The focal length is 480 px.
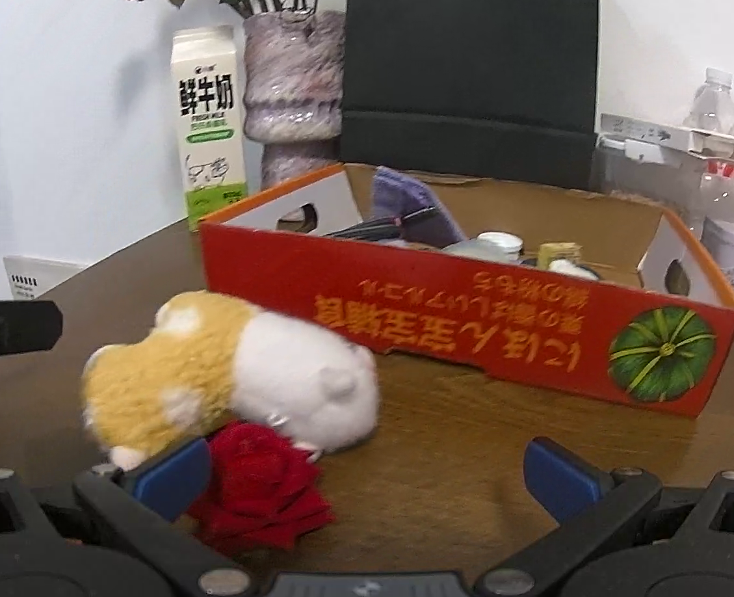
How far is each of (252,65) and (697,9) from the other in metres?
0.514

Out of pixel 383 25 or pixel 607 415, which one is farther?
pixel 383 25

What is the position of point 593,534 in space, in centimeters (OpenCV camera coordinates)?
(3.6, 3.7, 6.3)

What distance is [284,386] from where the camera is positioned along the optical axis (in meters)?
0.195

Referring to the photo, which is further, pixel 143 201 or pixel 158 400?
pixel 143 201

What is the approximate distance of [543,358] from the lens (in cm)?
24.4

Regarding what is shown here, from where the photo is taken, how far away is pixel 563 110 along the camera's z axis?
0.396m

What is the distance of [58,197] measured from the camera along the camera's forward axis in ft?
2.712

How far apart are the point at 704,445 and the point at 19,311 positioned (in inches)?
12.49

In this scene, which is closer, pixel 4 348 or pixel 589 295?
pixel 4 348

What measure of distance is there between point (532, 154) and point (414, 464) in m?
0.331

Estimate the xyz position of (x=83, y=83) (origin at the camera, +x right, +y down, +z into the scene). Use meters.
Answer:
(-0.504, -0.392, 0.695)

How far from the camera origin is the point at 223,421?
204 millimetres

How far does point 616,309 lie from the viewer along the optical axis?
21.7cm

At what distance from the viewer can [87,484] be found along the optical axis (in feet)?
0.247

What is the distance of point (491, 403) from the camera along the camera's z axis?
0.797 feet

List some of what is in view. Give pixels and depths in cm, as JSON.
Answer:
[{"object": "milk carton", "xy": [209, 124], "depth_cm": 47.8}, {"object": "purple cloth", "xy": [410, 209], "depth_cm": 36.1}, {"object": "red fabric rose", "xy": [261, 485], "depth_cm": 15.5}, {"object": "yellow-and-white plush hamster", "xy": [231, 378], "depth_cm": 20.3}, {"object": "red cardboard box", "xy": [472, 332], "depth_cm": 25.5}, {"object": "black paper bag", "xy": [469, 59], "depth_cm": 41.3}]

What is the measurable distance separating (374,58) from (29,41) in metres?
0.785
